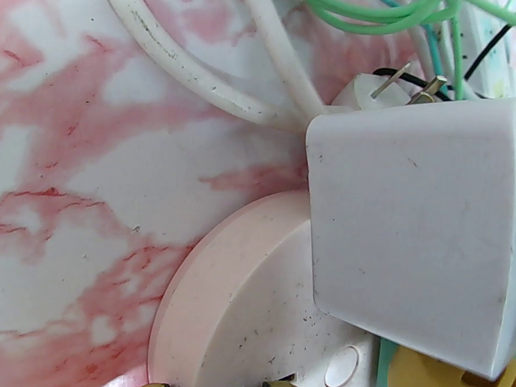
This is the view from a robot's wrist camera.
- To line up with the bulky white charger at pixel <408, 233>, should the gripper sidestep left or right?
- Right
- Moving left or right — which one takes the gripper toward the round pink socket at pixel <247, 302>?
- Right
- Which vertical direction in the frame moves the gripper away from the round pink socket at pixel <247, 302>?
- Down
